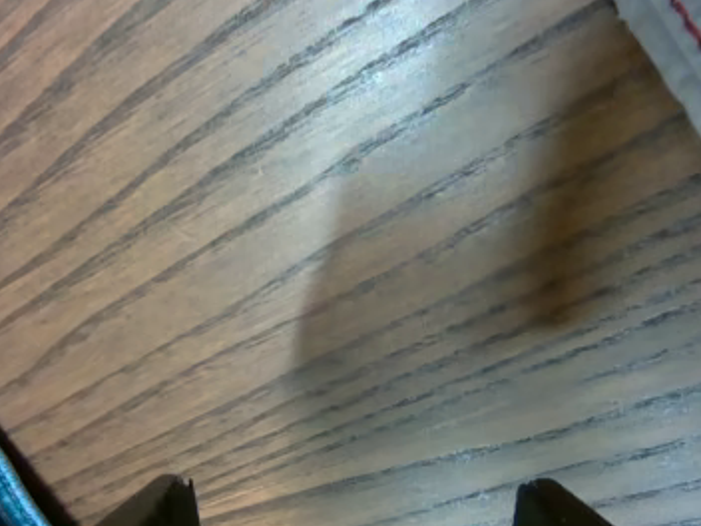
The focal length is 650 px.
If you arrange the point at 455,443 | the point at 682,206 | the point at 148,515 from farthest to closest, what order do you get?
1. the point at 455,443
2. the point at 682,206
3. the point at 148,515

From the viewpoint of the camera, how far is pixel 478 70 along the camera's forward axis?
0.342ft

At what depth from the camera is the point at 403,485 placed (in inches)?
5.24

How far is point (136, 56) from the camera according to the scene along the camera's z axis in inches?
4.62

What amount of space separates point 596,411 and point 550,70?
0.061 metres

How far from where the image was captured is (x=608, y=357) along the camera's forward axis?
0.114m

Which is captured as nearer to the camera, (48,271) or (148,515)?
(148,515)

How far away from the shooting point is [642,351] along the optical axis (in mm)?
112

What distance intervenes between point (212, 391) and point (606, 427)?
0.259ft

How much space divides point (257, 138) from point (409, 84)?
2.9 centimetres

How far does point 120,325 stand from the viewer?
5.41 inches

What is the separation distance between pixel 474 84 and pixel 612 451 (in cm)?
7.2

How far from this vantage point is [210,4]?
111 mm

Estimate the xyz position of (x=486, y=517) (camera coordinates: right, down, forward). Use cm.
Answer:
(2.8, 5.2, 13.1)

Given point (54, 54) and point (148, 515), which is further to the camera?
point (54, 54)

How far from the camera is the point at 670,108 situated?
0.326 ft

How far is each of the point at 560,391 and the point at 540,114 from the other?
0.050 meters

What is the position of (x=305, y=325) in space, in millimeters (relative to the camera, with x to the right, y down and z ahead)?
(-9, 12, 127)

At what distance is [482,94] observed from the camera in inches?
4.15

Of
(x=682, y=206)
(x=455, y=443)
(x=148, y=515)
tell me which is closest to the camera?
(x=148, y=515)

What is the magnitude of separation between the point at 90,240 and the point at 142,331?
0.071 feet

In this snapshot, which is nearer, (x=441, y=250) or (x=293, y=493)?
(x=441, y=250)

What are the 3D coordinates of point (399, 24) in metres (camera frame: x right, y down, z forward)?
(0.008, -0.038, 0.105)
